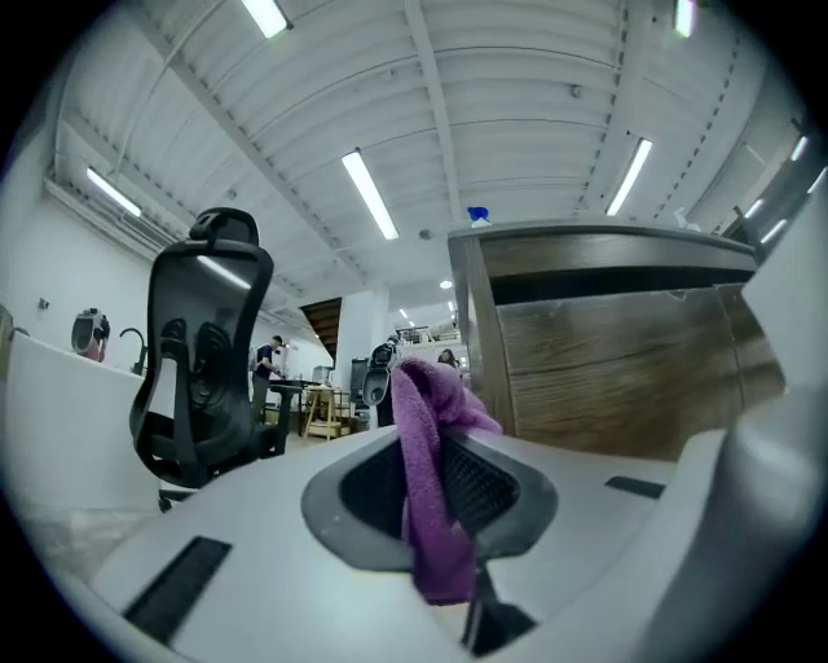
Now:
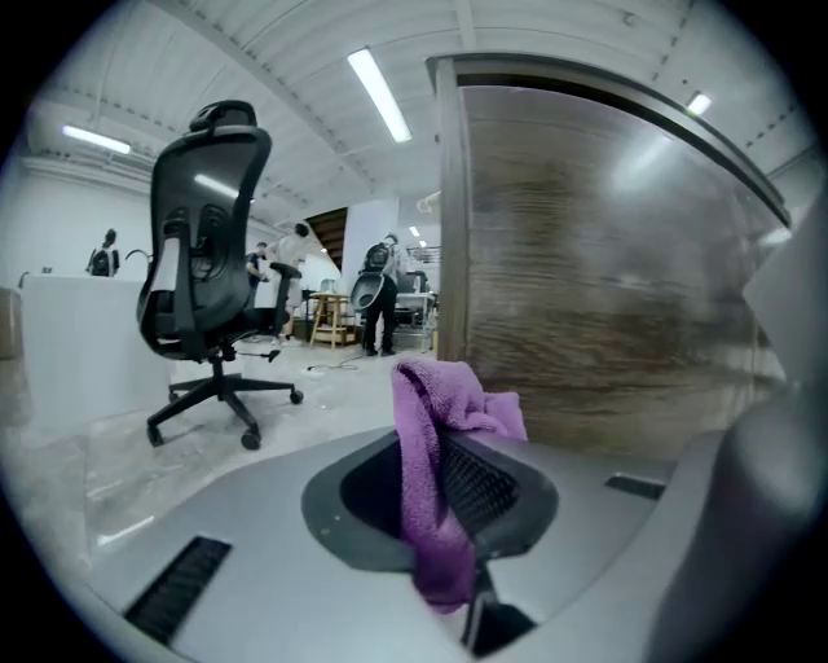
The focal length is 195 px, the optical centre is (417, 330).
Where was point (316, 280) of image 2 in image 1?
[308, 367]
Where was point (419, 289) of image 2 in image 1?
hidden
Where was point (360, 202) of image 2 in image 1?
[353, 293]
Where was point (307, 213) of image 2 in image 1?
[302, 301]
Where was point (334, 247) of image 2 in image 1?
[327, 335]
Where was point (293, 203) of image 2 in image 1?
[289, 292]
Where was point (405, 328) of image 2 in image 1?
hidden
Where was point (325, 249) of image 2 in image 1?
[318, 335]
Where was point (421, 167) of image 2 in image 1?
[407, 260]
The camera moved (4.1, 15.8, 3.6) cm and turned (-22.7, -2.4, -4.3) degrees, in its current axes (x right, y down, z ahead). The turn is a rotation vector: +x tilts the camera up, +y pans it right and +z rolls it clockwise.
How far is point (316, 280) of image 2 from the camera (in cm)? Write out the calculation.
Same point in image 1: (308, 367)
Lens distortion: too large to triangulate
Depth by eye ≈ 413.5 cm
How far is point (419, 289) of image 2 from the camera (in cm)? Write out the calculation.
Same point in image 1: hidden, so can't triangulate
Depth by eye ≈ 303.2 cm
